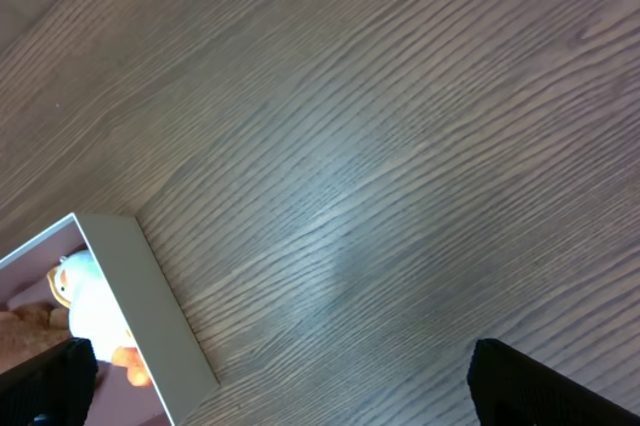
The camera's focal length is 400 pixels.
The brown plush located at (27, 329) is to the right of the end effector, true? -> No
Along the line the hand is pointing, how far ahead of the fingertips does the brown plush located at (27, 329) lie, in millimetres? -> 209
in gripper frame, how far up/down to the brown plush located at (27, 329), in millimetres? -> down: 171
